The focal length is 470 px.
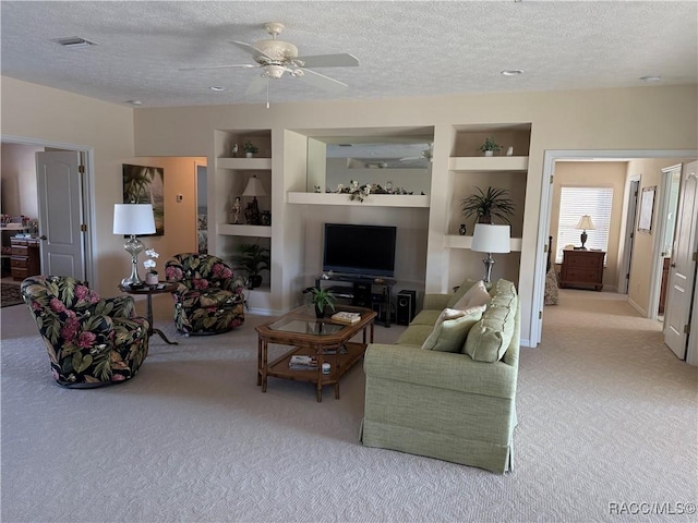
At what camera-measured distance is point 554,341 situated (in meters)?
5.43

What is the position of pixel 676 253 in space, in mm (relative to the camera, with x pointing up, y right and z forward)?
(90, 3609, 5199)

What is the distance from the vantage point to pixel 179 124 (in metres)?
6.42

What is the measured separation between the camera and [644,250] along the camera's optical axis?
7.28 metres

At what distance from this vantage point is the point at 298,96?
5520 mm

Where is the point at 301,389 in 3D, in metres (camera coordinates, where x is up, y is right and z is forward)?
(-1.05, -0.39, 3.87)

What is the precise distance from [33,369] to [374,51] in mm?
4005

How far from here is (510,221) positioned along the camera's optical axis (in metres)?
5.77

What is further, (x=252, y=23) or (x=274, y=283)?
(x=274, y=283)

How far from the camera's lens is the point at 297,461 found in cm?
283

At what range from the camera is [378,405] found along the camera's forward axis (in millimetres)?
2938

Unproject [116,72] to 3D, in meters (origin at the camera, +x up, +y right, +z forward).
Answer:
(1.86, -2.29, 4.65)

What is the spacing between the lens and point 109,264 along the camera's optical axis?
21.5 ft

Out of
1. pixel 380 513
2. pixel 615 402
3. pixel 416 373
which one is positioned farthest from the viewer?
pixel 615 402

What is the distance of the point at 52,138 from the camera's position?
5594mm

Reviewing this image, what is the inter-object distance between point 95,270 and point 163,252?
137cm

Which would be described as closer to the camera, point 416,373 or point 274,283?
point 416,373

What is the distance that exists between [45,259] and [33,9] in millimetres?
4446

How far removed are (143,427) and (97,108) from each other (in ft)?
15.3

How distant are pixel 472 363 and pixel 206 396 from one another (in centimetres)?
215

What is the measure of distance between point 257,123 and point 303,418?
403cm

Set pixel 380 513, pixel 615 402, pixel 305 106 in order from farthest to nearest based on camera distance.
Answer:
pixel 305 106
pixel 615 402
pixel 380 513

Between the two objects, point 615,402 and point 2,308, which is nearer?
point 615,402
